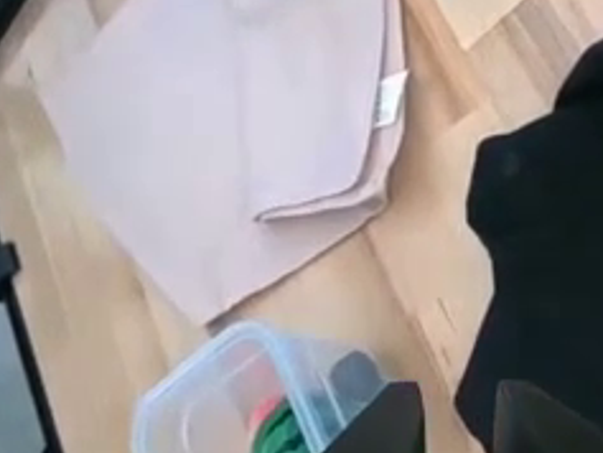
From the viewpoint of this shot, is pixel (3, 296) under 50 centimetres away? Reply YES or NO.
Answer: NO
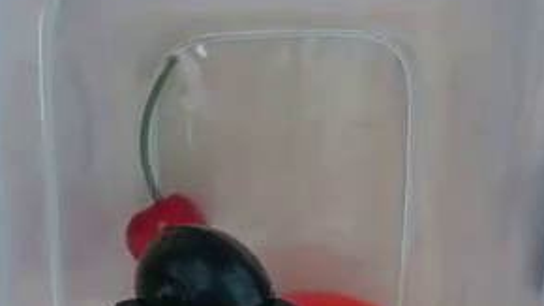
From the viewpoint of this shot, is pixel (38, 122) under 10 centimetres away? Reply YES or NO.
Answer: NO
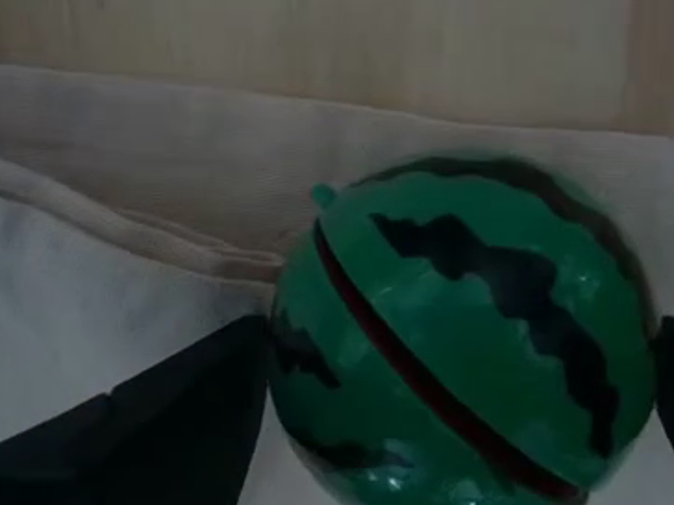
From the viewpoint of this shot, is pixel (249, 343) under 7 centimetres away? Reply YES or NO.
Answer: NO
